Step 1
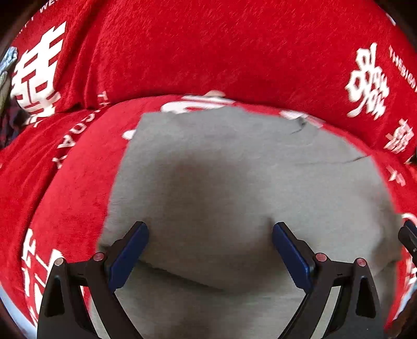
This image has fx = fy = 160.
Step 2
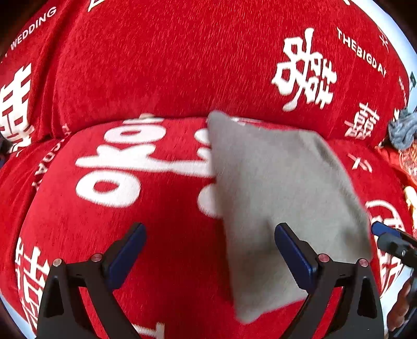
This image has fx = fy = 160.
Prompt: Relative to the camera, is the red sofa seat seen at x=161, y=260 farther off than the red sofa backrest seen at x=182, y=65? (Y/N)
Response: N

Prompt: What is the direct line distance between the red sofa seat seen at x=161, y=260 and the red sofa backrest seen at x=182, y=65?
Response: About 287 millimeters

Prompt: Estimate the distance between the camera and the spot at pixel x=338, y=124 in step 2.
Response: About 350 millimeters

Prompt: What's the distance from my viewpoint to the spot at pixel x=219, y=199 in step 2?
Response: About 194 millimeters

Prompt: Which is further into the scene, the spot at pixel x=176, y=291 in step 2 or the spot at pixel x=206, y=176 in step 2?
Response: The spot at pixel x=206, y=176 in step 2

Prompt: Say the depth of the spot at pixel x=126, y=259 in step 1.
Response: About 75 millimeters

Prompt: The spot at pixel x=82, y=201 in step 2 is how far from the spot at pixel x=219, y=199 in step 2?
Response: About 197 millimeters

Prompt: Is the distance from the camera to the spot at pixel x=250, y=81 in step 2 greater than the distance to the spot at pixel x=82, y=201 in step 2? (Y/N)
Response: Y

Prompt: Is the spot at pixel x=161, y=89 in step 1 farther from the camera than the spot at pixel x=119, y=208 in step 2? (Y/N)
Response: Y

